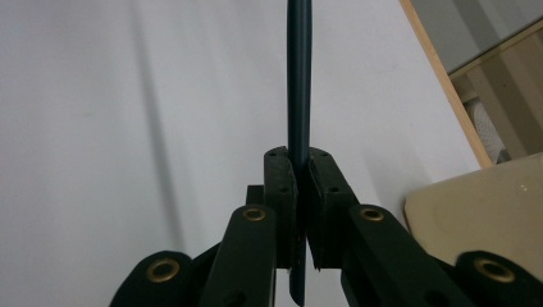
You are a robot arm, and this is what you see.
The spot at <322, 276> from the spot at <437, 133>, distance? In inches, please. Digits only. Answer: 9.9
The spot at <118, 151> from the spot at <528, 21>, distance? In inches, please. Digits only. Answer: 59.4
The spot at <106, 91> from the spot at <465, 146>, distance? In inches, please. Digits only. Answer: 15.9
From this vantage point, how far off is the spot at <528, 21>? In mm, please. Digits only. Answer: 1075
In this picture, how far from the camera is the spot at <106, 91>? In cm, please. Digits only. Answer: 16.5
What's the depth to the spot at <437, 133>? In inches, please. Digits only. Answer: 13.4
